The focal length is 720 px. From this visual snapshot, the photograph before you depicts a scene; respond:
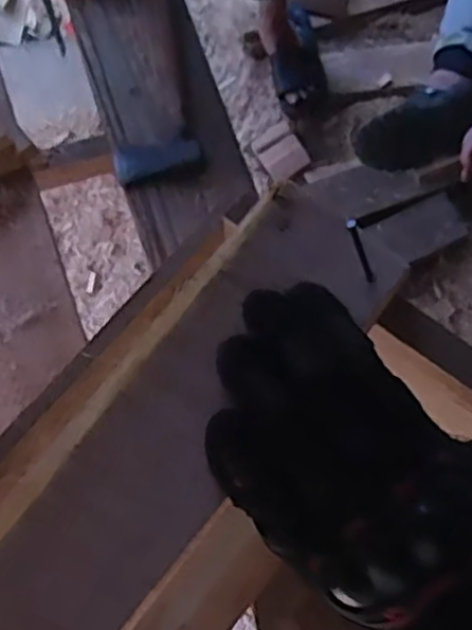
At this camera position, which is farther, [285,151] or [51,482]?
[285,151]

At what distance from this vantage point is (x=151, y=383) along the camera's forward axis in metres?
0.34

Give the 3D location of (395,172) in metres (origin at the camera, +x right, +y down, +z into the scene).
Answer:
(0.353, -0.307, 1.615)

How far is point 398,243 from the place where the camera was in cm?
154.6

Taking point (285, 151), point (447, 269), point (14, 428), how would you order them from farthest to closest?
point (285, 151) → point (447, 269) → point (14, 428)

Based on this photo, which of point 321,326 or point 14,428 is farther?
point 14,428

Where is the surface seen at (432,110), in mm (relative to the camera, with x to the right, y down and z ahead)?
(407, -413, 1527)

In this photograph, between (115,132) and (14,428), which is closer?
(14,428)

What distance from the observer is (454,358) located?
13.94 inches

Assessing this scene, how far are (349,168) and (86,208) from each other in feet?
2.04

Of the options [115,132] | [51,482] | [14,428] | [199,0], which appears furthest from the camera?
[199,0]

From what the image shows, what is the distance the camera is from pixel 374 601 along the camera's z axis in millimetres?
292

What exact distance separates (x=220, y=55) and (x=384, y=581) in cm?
179.0

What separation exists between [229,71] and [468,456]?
66.87 inches

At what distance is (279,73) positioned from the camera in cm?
170.3

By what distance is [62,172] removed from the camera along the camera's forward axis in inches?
40.27

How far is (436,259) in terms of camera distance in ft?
5.08

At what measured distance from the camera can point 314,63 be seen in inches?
69.66

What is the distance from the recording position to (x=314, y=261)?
1.185 feet

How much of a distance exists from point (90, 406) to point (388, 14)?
5.770ft

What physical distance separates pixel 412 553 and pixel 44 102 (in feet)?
5.75

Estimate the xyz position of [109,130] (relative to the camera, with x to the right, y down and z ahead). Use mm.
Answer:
(-158, -230, 998)

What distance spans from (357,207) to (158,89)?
0.75 m
